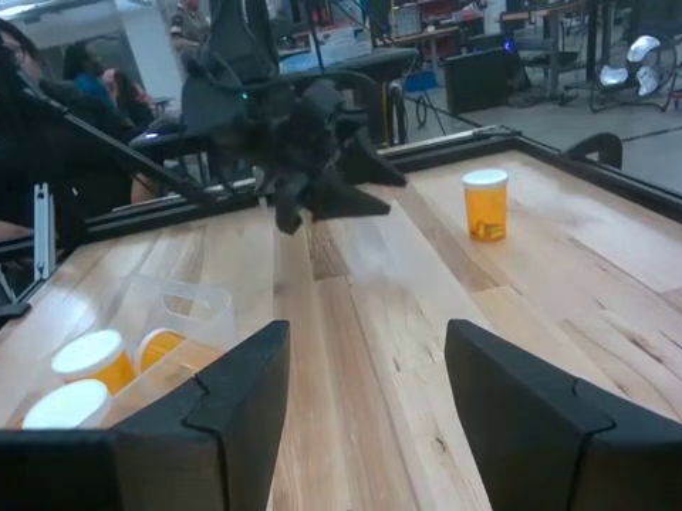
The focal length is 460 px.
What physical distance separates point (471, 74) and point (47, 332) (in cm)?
411.3

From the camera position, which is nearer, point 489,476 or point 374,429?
point 489,476

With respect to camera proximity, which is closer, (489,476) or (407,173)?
(489,476)

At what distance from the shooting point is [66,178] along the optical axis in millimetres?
694

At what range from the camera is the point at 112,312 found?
501 millimetres

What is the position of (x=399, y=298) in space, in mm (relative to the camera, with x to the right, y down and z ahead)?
(53, 40, 425)

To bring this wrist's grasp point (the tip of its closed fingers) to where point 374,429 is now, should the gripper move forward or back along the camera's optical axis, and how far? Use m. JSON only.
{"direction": "forward", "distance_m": 0.185}

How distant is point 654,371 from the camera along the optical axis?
298 mm

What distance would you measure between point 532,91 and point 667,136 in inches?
51.12

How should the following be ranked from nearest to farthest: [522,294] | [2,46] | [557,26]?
[522,294] → [2,46] → [557,26]

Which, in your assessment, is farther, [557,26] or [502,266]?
[557,26]

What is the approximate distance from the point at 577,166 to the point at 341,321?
0.404 m

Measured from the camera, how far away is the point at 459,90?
401.7cm

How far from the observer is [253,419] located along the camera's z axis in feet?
0.238

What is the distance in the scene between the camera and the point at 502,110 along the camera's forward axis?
14.183 ft

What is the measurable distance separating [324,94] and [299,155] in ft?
0.205

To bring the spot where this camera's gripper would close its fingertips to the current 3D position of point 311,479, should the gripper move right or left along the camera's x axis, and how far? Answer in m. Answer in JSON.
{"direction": "left", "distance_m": 0.024}

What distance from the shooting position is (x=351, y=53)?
126.4 centimetres

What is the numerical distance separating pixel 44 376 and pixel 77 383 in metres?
0.190

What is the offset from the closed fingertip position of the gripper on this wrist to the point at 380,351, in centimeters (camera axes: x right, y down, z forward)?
(2.3, 5.6, 25.4)

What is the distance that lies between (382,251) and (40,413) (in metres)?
0.357

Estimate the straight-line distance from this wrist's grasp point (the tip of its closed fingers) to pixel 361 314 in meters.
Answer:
0.307

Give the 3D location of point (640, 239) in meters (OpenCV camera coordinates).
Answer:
(0.282, -0.015, 0.442)

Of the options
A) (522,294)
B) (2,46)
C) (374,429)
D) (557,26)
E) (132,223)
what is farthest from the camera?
(557,26)

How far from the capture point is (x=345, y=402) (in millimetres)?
320

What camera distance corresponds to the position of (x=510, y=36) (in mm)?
4050

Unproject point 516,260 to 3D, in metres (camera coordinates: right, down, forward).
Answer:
(0.168, 0.005, 0.449)
